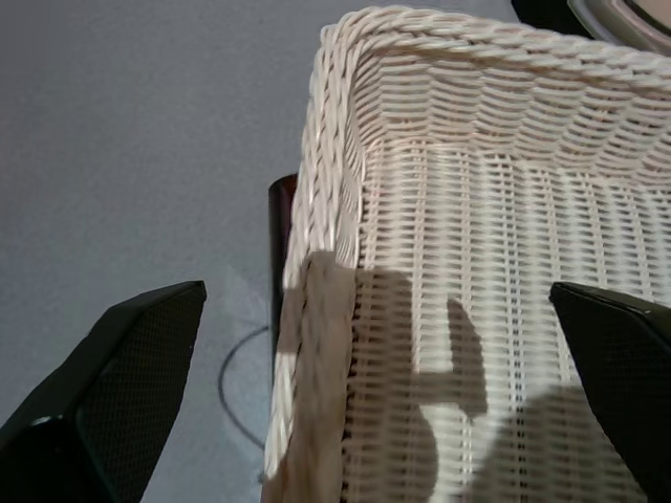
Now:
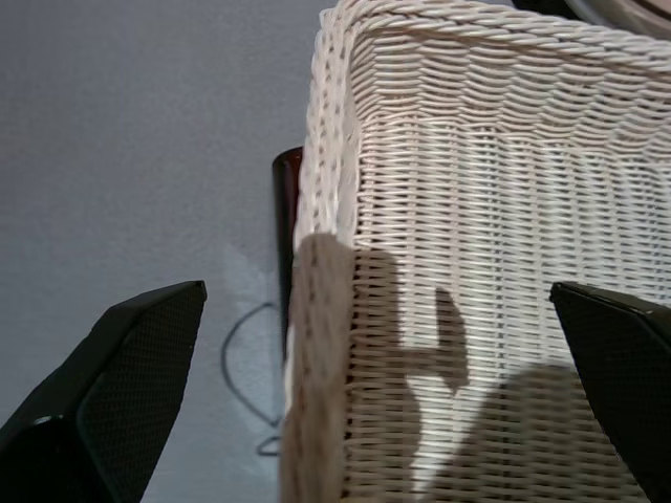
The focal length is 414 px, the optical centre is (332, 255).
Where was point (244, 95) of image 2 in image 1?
[252, 118]
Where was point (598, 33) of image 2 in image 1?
[624, 54]
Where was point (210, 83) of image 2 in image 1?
[218, 105]
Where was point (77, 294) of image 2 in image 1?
[73, 317]
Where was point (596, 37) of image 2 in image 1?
[622, 59]
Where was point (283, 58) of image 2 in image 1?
[292, 82]
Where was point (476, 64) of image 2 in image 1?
[490, 87]
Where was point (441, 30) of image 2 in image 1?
[453, 50]
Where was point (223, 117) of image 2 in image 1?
[230, 140]
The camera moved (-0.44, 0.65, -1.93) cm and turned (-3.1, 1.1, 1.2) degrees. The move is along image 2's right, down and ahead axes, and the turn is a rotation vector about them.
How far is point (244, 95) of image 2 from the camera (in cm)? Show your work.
Match in image 1: (252, 118)
Lens distortion: small
With the camera's turn undone = (252, 118) rotated by (3.1, -1.1, -1.2) degrees = (239, 94)
Shift in x = 239 - 244 = -5 px, too small to triangulate
Estimated depth ≈ 66.8 cm
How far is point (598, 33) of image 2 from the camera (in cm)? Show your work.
Match in image 1: (624, 54)
Lens distortion: small
With the camera's turn undone = (624, 54) rotated by (3.1, -1.1, -1.2) degrees = (616, 22)
Shift in x = 616 - 598 = 18 px
Pixels from centre = 616 - 332 = 284 px
Depth = (focal length * move right - pixels from centre * move ahead) / shift = (414 * (-0.44) - 284 * (-1.93)) / 18 = (-182.16 - (-548.12)) / 18 = 365.96 / 18 = 20.3 cm
